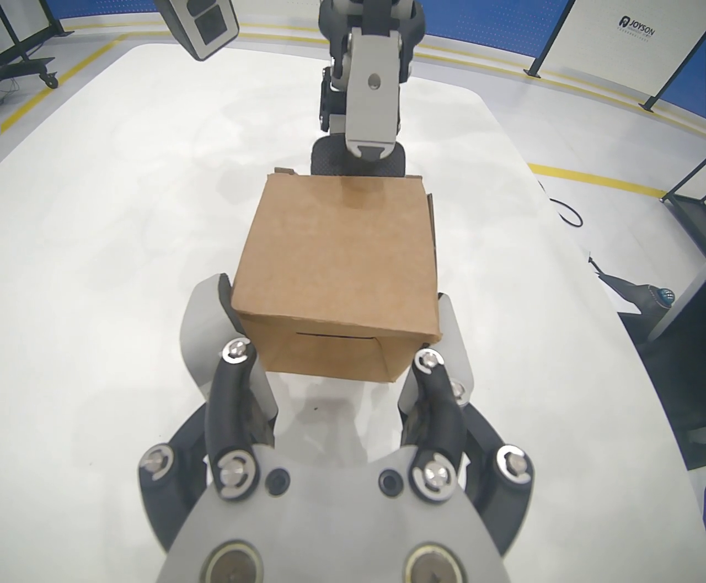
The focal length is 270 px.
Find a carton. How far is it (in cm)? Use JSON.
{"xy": [339, 254], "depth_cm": 10.8}
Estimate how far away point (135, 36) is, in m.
2.010
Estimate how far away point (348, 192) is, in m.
0.129
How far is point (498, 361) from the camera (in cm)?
18.4
